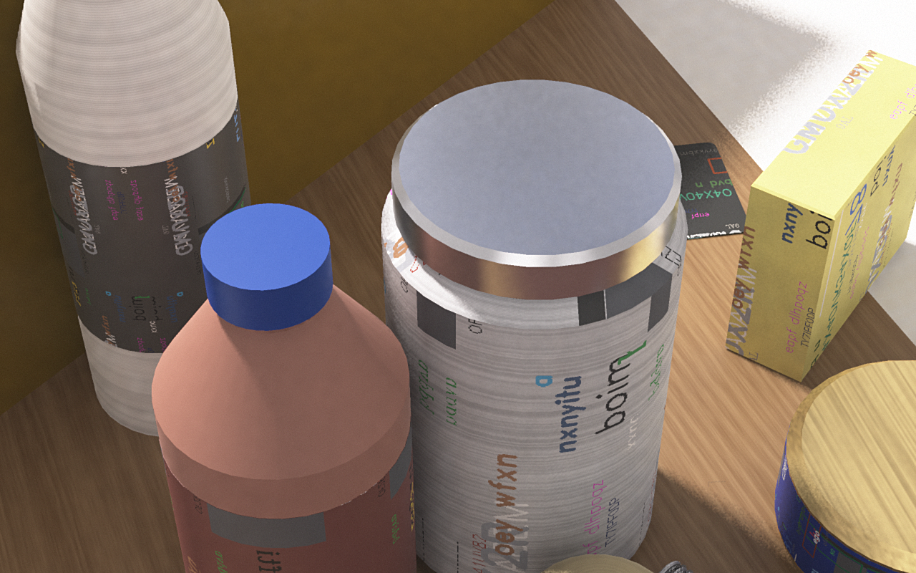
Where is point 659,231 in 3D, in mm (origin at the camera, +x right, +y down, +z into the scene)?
(50, -14, 398)

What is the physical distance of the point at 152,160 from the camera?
1.475 feet

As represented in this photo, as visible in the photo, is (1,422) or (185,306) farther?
(1,422)

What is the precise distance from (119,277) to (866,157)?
238mm

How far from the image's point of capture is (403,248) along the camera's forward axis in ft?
1.352

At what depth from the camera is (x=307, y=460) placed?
1.253 feet

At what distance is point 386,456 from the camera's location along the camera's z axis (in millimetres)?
398

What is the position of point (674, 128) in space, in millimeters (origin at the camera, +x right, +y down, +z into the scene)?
(87, -64, 646)

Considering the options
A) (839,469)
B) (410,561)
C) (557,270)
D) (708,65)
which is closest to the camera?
(557,270)

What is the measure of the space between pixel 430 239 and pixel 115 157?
106 mm

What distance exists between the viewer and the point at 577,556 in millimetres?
441

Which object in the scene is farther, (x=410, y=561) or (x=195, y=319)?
(x=410, y=561)

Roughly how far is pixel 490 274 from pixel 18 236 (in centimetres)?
18.7

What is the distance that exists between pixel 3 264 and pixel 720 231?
260 mm

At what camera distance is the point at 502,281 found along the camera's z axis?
0.390 metres

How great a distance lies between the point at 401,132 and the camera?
2.117ft

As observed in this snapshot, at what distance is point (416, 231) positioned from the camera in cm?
39.9

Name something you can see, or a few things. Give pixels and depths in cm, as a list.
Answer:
- bottle (285, 412): 37.9 cm
- box (826, 218): 49.6 cm
